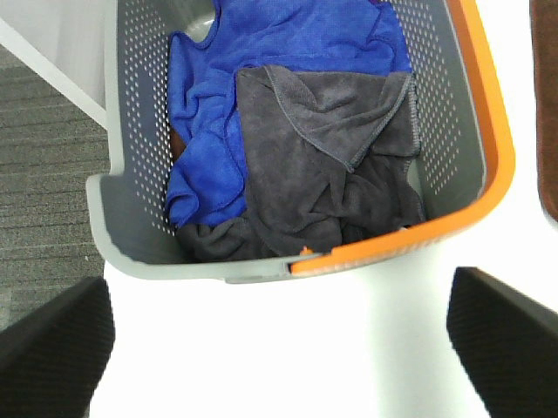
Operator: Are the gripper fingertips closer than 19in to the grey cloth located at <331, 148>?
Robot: Yes
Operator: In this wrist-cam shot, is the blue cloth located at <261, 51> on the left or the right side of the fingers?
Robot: I'm going with left.
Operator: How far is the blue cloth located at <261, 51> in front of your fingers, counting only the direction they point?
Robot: That'd be 37.2cm.
